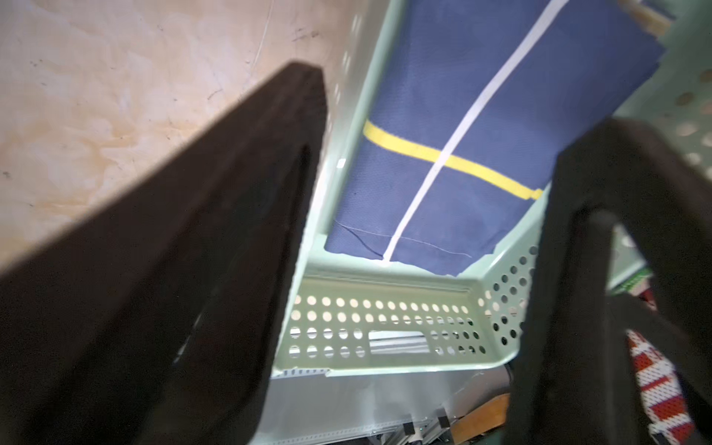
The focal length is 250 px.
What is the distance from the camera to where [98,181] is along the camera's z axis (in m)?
0.166

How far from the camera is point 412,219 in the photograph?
209 mm

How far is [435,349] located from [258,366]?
213mm

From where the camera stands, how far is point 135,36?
17.0 centimetres

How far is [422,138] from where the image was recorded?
16.8 centimetres

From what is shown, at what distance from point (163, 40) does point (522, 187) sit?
0.942 ft

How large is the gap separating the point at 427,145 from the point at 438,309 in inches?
6.42

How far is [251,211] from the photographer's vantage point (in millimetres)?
62

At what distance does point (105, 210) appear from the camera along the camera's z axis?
4.4 cm

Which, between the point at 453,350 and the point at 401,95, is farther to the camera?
the point at 453,350

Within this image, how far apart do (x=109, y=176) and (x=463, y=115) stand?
0.239m

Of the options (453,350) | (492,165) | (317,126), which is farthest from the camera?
(453,350)

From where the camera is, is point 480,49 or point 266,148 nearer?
point 266,148

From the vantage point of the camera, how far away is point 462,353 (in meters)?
0.249

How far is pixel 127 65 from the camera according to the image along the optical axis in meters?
0.169

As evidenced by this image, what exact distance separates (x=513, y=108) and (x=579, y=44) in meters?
0.043

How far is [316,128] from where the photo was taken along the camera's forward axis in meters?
0.085

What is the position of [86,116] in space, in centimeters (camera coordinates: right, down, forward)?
(-17.5, -6.2, 16.2)

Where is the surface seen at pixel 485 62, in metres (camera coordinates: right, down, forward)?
(0.077, -0.085, 0.145)

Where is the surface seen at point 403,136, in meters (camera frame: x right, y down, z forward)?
(0.032, -0.051, 0.165)

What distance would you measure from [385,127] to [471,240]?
0.433 ft

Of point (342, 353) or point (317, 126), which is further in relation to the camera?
point (342, 353)

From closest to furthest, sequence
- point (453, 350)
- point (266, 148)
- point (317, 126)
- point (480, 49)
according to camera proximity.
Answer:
point (266, 148)
point (317, 126)
point (480, 49)
point (453, 350)
